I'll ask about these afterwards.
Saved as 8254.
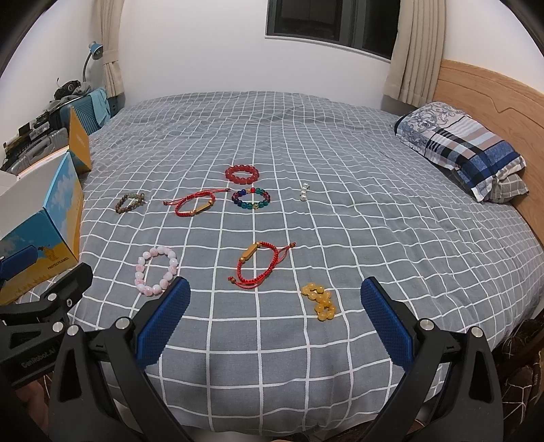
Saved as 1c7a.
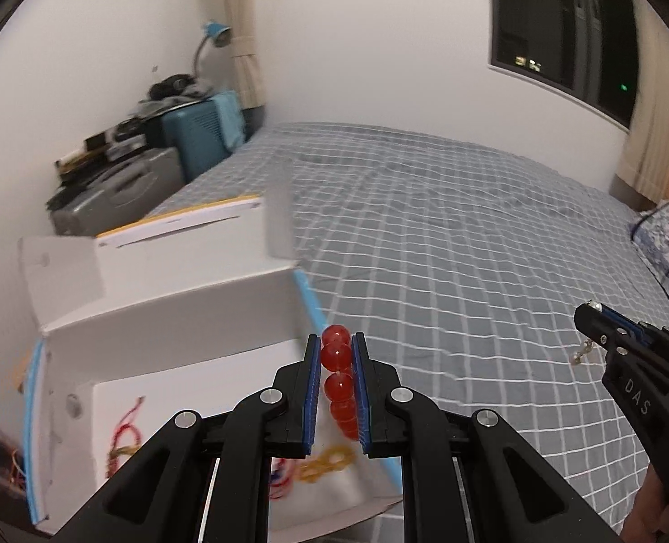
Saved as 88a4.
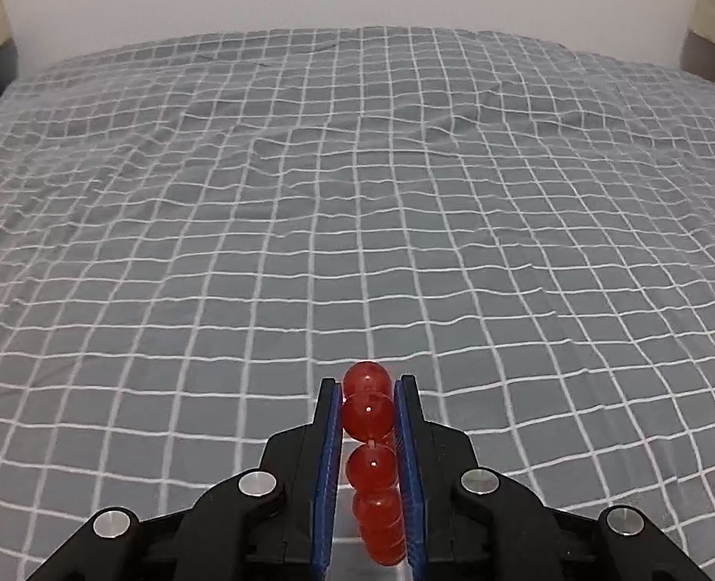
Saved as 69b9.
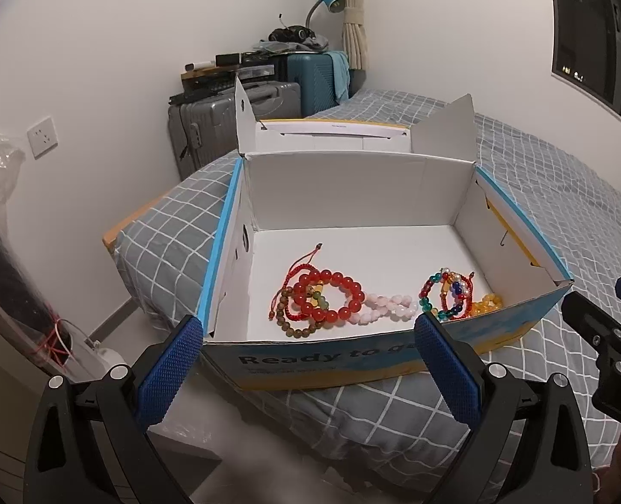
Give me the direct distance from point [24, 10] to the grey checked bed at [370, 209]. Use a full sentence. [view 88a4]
The direct distance between point [24, 10] and the grey checked bed at [370, 209] works out to 1.050 metres.
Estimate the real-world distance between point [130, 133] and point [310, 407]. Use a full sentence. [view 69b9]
The Euclidean distance from point [130, 133] to point [310, 407] measures 0.885 metres.
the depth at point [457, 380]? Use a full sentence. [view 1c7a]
Point [457, 380] lies at roughly 0.306 metres from the camera.
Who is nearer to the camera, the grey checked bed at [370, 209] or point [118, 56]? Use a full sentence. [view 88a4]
Between the grey checked bed at [370, 209] and point [118, 56], the one that comes first in depth is the grey checked bed at [370, 209].
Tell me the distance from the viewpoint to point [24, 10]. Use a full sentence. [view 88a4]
As far as I can tell, point [24, 10] is 0.787 metres from the camera.
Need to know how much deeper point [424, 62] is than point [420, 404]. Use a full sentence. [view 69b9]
The offset in depth of point [424, 62] relative to point [420, 404] is 0.725 metres.
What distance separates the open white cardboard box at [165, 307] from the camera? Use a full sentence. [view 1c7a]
The distance from the camera to the open white cardboard box at [165, 307] is 0.243 metres.
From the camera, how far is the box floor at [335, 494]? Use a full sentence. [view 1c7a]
The box floor at [335, 494] has a depth from the camera of 0.207 metres.
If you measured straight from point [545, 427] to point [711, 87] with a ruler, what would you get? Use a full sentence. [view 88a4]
The distance separating point [545, 427] and point [711, 87] is roughly 1.072 metres.
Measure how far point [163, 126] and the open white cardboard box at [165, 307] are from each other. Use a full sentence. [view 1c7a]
The distance from point [163, 126] to the open white cardboard box at [165, 307] is 0.840 metres.
